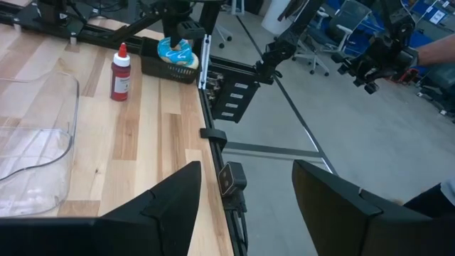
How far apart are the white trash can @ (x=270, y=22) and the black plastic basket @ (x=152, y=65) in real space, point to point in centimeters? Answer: 440.3 centimeters
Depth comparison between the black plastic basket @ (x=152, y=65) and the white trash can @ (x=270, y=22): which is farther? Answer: The white trash can
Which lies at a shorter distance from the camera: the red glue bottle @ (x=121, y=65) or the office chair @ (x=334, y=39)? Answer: The red glue bottle
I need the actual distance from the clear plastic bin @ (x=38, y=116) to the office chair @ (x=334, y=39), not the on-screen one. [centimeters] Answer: 399.7 centimeters
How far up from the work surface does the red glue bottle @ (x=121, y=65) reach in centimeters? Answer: 10.9 centimeters
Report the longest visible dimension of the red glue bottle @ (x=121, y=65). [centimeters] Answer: 11.6 centimeters
